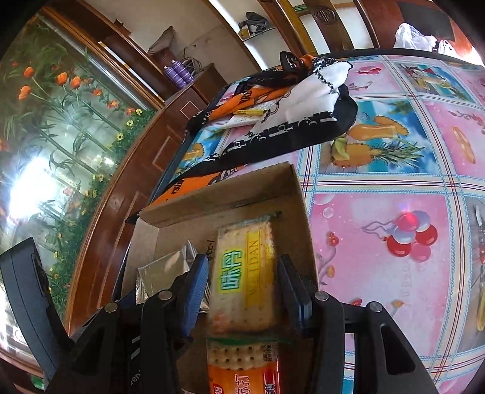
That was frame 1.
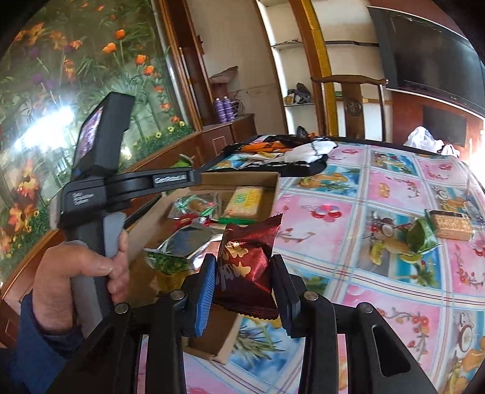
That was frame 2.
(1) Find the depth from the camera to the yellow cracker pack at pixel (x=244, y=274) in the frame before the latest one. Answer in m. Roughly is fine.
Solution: 0.12
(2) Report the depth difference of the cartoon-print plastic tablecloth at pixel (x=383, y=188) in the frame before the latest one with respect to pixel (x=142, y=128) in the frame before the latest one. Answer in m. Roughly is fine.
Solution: -0.87
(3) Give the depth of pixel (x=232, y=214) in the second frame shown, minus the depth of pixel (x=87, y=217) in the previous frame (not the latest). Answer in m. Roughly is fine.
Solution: -0.43
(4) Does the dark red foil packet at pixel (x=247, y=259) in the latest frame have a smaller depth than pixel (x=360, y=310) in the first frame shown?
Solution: no
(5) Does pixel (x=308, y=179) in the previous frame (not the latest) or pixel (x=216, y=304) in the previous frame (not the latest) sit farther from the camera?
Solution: pixel (x=308, y=179) in the previous frame (not the latest)
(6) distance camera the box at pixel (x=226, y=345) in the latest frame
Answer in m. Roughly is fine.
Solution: 0.11
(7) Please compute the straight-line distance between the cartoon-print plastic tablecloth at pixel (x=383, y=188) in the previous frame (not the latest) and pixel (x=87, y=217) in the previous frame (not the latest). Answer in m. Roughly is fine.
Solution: 1.06
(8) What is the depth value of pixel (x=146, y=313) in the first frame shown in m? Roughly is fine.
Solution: 0.06
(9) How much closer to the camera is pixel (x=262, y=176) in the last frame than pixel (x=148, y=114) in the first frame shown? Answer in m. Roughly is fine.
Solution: 0.69
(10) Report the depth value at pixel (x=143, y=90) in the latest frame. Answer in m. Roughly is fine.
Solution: 1.02
